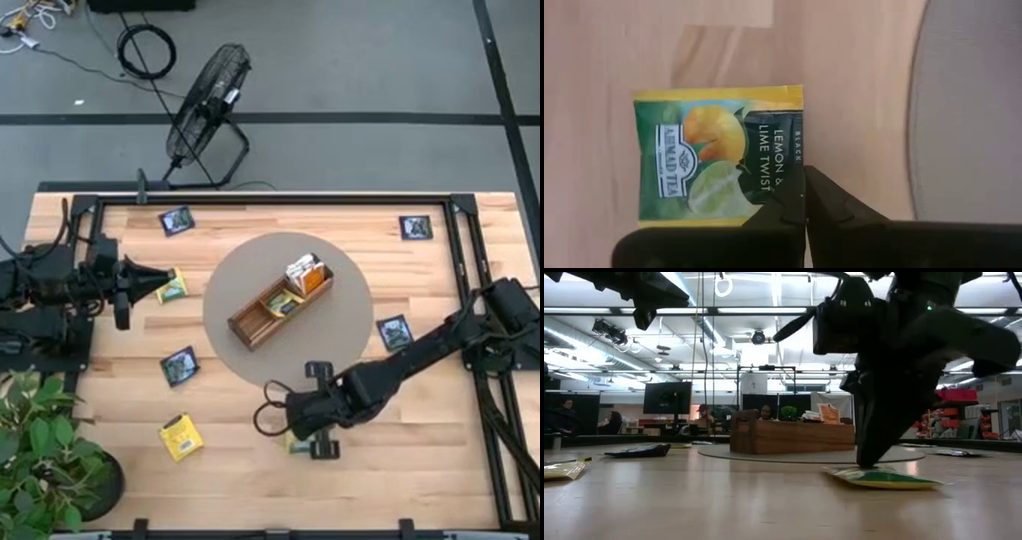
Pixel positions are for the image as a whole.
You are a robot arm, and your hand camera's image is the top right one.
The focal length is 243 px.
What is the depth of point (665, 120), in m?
0.101
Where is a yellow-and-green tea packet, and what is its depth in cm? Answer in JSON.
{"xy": [719, 155], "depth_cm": 10.2}
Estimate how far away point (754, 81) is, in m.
0.113
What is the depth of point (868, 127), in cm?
11.4
